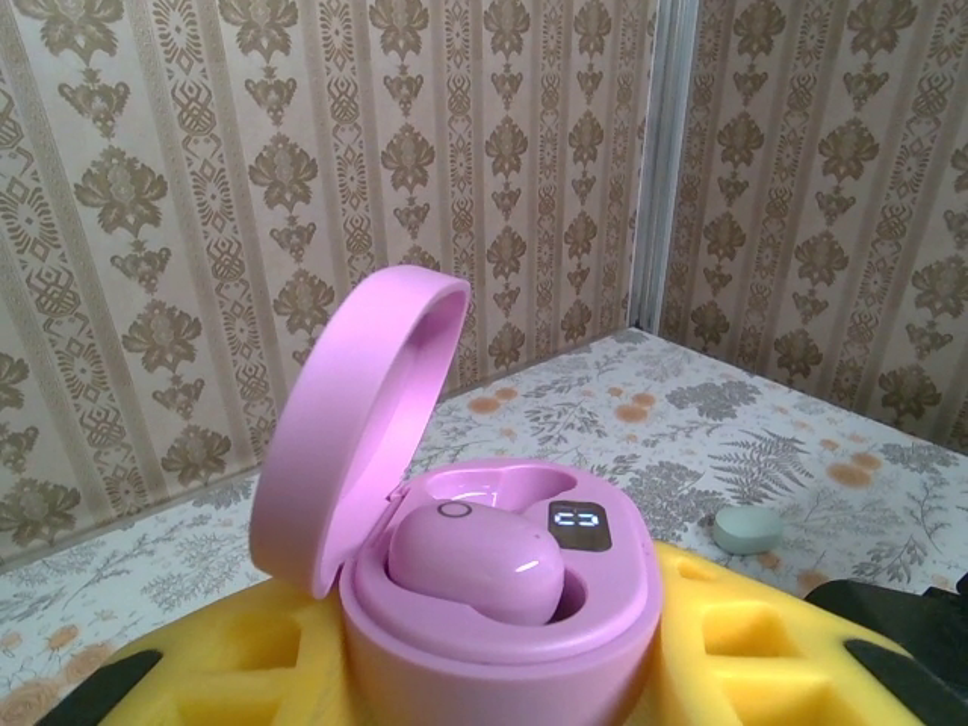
Estimate the physical length of the glossy pink earbud from the picture.
A: 0.010 m
B: 0.020 m
=> B: 0.020 m
Depth comparison between the dark display at (577, 522) and the pink charging case: which is farther?
A: the dark display
B: the pink charging case
=> A: the dark display
What distance is the glossy pink earbud from the camera at?
A: 0.014 m
B: 0.064 m
C: 0.030 m
=> B: 0.064 m
